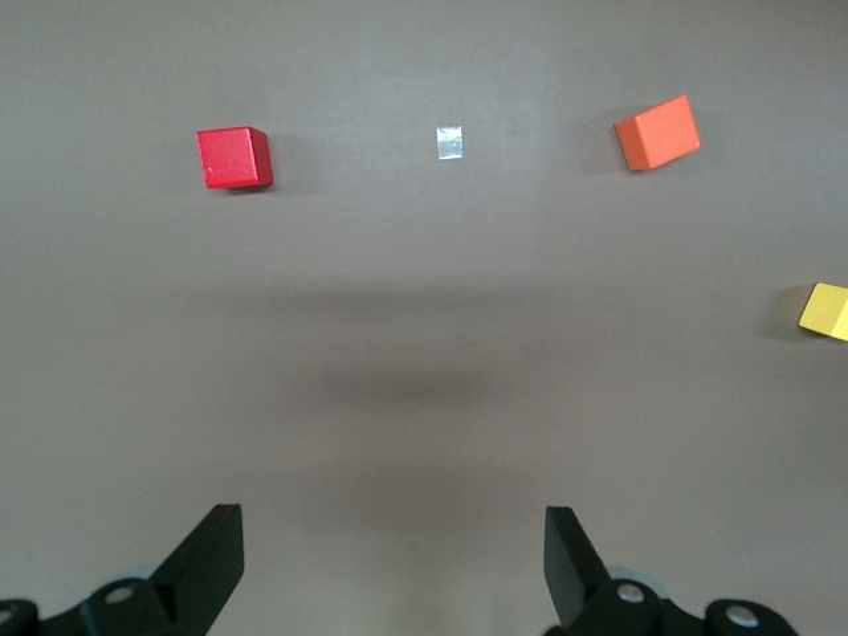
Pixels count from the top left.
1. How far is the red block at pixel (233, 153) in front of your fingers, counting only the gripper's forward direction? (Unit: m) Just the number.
0.309
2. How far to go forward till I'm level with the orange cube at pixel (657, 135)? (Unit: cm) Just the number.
31.9
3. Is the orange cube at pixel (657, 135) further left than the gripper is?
Nope.
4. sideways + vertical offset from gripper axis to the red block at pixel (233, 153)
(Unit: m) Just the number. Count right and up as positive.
-0.163, 0.188
